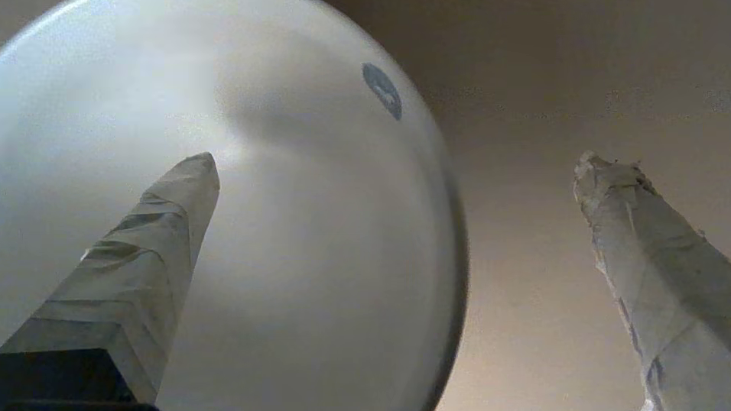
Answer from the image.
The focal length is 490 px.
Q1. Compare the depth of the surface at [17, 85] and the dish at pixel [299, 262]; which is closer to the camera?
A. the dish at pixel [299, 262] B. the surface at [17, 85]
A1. B

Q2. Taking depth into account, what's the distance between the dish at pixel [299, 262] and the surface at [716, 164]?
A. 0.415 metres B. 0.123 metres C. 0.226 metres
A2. B

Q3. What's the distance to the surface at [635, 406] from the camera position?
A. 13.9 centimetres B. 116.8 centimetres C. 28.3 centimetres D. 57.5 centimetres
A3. A

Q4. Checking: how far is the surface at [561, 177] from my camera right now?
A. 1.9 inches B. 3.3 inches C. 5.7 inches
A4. C

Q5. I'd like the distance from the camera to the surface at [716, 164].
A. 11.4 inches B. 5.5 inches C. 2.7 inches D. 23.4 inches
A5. B

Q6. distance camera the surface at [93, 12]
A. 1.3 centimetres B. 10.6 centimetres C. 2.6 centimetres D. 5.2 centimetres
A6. B

